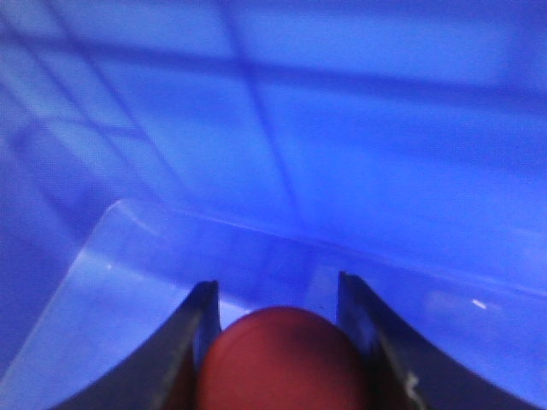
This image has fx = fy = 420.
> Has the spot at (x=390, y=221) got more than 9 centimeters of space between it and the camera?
Yes
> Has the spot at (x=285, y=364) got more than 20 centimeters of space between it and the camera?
No
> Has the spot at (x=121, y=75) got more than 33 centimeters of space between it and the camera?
No
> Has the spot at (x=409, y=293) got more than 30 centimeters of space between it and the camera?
No
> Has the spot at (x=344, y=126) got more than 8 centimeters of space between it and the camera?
Yes
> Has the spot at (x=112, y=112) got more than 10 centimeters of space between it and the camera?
Yes
